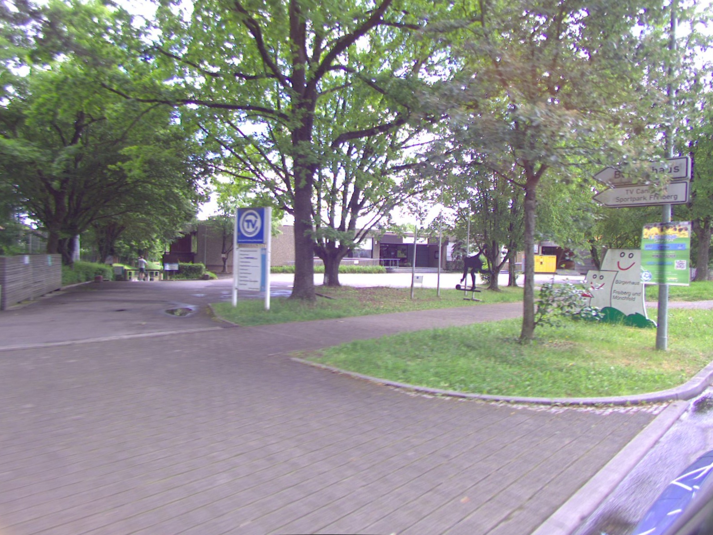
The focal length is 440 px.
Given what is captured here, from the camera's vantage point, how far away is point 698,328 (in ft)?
31.6

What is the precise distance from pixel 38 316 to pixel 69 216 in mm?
17895

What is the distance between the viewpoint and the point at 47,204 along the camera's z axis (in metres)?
24.5

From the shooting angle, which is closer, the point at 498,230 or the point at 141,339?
the point at 141,339

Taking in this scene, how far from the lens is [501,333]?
329 inches

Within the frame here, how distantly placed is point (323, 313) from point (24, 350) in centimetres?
691

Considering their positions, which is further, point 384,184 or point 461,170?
point 384,184

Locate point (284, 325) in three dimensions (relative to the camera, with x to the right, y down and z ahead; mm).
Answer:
(-1669, 1293, 10202)

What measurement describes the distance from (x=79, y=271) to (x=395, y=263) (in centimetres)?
3257

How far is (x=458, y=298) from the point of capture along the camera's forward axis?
1932cm

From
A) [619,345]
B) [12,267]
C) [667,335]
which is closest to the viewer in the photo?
[619,345]

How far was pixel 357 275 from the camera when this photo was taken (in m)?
37.1

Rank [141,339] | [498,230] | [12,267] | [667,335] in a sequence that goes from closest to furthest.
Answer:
[141,339], [667,335], [12,267], [498,230]

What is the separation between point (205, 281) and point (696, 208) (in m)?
31.2

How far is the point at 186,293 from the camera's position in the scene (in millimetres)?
18687

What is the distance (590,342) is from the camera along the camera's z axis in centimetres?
788

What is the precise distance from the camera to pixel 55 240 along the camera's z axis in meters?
23.8

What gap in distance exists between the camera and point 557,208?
21.6 m

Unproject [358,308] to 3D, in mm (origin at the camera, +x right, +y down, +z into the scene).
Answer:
(57, 1238, 13808)

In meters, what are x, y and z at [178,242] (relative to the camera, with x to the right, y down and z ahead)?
(-18.39, -2.48, 44.55)

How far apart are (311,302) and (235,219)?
11.1ft

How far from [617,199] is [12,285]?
16.4 metres

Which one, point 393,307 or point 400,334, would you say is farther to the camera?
point 393,307
